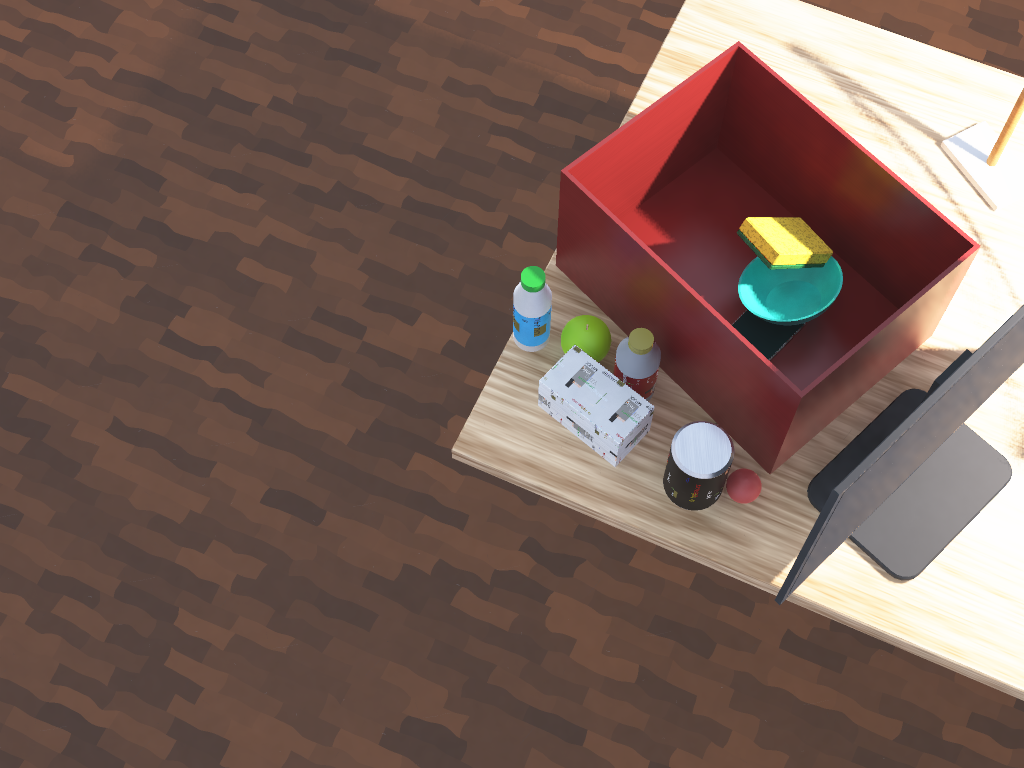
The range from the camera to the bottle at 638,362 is 1.76m.
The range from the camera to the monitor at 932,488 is 1.79m.
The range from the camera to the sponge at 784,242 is 1.82m.
